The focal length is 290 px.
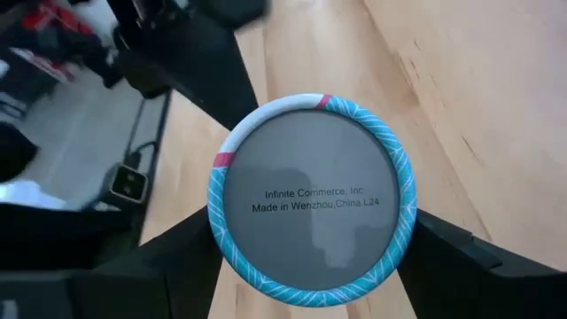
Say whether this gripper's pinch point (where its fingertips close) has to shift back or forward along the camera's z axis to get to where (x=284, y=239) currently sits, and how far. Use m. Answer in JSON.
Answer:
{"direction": "back", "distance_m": 0.024}

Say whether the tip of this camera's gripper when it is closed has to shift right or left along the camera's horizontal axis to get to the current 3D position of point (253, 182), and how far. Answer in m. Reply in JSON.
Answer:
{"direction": "left", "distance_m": 0.019}

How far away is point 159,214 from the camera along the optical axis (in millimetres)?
345

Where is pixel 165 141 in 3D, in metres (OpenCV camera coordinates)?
(-0.171, -0.029, 0.426)

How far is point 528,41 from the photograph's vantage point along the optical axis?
0.673 feet

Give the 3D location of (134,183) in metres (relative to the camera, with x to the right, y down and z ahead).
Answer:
(-0.189, 0.029, 0.370)

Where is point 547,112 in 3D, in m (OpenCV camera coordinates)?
(0.166, -0.030, 0.177)

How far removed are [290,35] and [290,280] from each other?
1.181ft

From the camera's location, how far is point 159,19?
147mm

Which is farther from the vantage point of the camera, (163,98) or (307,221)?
(163,98)

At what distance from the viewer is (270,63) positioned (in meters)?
0.373

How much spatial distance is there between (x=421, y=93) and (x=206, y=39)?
0.575 feet

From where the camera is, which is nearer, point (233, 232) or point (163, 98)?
point (233, 232)

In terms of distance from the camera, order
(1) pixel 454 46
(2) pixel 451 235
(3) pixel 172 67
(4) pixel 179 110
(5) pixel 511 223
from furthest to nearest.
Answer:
1. (4) pixel 179 110
2. (1) pixel 454 46
3. (5) pixel 511 223
4. (3) pixel 172 67
5. (2) pixel 451 235

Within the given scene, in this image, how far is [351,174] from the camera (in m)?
0.086

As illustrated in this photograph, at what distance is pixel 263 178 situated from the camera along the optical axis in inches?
3.47

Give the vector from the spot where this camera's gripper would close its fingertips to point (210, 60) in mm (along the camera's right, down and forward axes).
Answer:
(-45, -67, 31)

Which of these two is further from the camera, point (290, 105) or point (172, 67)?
point (172, 67)

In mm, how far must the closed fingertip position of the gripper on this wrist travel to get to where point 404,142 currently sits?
143

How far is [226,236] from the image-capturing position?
8.3cm

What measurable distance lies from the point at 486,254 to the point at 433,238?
0.043 feet

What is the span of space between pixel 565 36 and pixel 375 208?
8.64 inches

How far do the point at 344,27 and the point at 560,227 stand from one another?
26.9 centimetres

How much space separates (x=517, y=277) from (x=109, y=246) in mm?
418

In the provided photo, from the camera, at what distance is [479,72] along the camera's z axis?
214 millimetres

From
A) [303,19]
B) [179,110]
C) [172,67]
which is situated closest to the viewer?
[172,67]

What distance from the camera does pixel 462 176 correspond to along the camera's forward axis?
0.186 meters
